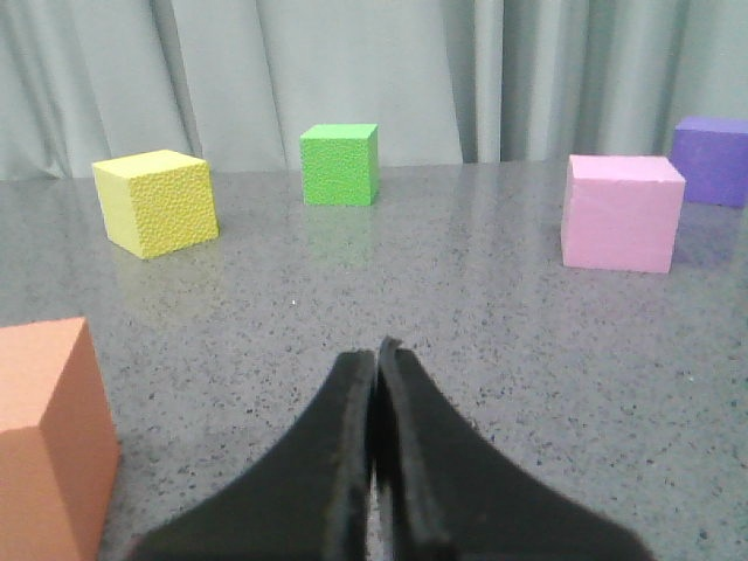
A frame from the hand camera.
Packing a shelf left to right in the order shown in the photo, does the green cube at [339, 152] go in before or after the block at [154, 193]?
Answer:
After.
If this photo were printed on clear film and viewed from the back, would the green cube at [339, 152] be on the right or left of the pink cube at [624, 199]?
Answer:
Right.
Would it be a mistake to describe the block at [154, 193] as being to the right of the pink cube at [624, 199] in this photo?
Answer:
Yes.
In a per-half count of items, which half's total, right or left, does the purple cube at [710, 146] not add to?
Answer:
Left.
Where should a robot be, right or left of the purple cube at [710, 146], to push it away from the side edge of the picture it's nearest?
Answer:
Right.
